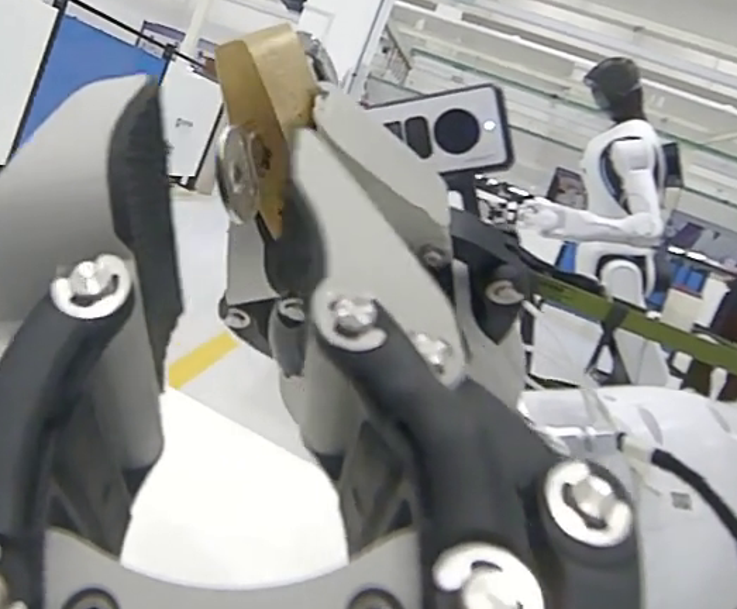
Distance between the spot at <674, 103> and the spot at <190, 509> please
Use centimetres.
769.0 centimetres

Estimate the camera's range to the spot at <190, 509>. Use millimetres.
553 millimetres

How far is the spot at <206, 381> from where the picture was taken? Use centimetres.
233.5 centimetres

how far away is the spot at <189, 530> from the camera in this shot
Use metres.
0.531 metres

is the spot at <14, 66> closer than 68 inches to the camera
No

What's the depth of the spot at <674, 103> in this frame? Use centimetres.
714.0 centimetres

